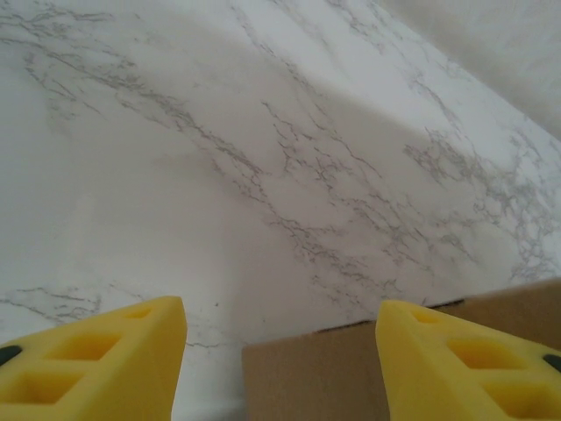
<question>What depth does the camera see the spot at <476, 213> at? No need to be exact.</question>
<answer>37 centimeters.</answer>
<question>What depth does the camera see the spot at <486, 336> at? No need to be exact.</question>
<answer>7 centimeters.</answer>
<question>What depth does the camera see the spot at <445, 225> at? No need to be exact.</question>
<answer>33 centimeters.</answer>
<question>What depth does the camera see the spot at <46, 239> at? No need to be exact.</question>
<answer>16 centimeters.</answer>
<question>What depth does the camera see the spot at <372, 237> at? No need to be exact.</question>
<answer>27 centimeters.</answer>
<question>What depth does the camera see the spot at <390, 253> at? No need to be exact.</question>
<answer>28 centimeters.</answer>
